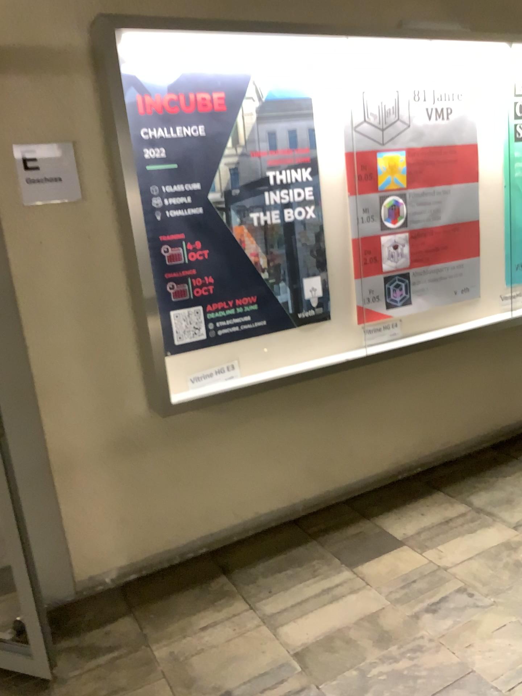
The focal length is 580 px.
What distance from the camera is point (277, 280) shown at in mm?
2633

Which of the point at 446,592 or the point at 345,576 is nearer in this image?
the point at 446,592

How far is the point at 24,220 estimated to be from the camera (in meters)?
2.14

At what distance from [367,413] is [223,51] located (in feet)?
6.01

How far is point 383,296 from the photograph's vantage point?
2918mm

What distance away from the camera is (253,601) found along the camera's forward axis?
7.59 feet

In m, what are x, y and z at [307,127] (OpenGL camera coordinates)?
(0.21, 0.94, -2.58)

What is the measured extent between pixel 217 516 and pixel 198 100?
5.99 feet

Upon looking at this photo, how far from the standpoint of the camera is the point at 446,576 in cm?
234

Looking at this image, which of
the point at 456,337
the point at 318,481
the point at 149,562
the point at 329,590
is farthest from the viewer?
the point at 456,337

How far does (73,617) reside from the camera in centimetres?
232

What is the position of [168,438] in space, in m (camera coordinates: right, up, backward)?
(-0.40, -0.43, -2.55)

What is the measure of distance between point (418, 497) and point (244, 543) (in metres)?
0.93

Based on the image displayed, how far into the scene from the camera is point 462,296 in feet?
10.4

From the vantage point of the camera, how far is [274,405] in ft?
9.10

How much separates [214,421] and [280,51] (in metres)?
1.58

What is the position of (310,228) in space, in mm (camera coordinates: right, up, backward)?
(229, 512, -2666)

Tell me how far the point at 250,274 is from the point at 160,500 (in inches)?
42.2

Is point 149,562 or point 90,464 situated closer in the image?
point 90,464

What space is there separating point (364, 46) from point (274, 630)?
239cm

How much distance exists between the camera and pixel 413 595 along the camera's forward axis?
225 cm

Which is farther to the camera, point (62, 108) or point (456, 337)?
point (456, 337)

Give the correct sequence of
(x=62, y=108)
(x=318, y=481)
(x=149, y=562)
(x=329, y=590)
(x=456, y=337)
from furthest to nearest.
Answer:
(x=456, y=337) > (x=318, y=481) > (x=149, y=562) > (x=329, y=590) > (x=62, y=108)
